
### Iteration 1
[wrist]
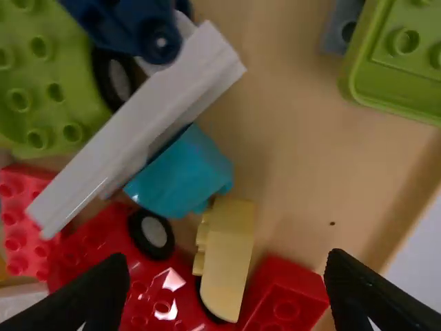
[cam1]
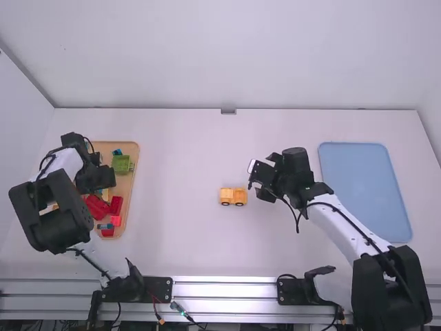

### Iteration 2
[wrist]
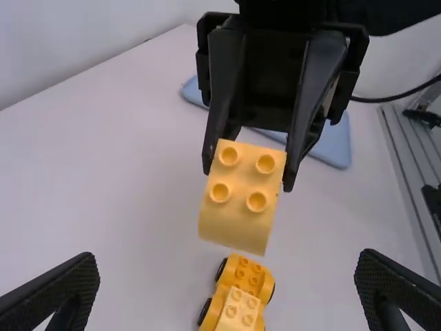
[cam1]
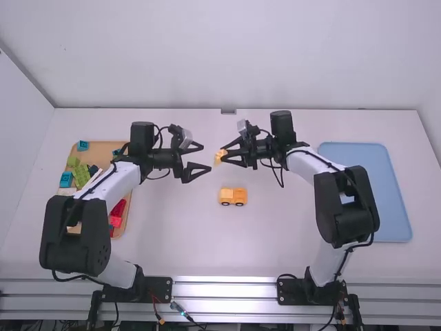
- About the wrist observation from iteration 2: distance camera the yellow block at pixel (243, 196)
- 113 mm
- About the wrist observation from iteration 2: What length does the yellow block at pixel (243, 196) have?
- 46 mm
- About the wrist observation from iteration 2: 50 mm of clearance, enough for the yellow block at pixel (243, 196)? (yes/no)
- Yes
